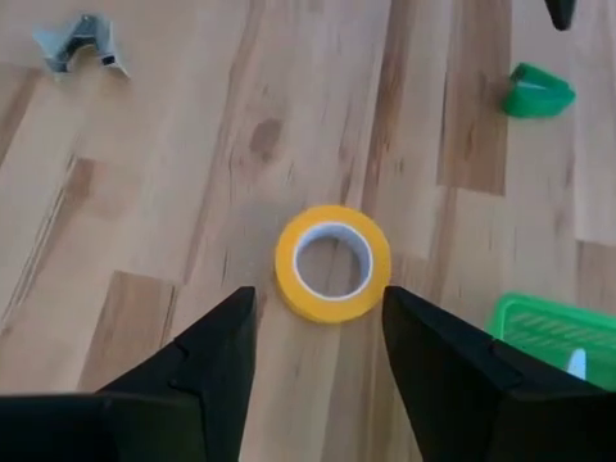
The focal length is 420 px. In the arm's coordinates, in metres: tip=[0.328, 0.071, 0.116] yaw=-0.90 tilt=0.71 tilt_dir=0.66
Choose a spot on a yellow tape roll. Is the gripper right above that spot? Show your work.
Yellow tape roll: at (333, 262)
Where the gripper would land: (305, 345)
Error right in the picture ≈ 0.017 m
Error up in the picture ≈ 0.047 m
Picture right, in the arm's axes = (cos(yaw), sin(yaw)) = (cos(-0.90), sin(-0.90)) = (0.622, -0.783)
Picture up, in the arm's axes = (-sin(yaw), cos(yaw)) = (0.783, 0.622)
Move = error right * picture right + error up * picture up = 0.017 * (0.622, -0.783) + 0.047 * (0.783, 0.622) = (0.047, 0.016) m
Goal = tip + move = (0.328, 0.071) + (0.047, 0.016) = (0.375, 0.087) m
Length of the move = sqrt(0.047^2 + 0.016^2) = 0.050 m
Lined up (within 0.02 m)? 0.050 >= 0.02, so no
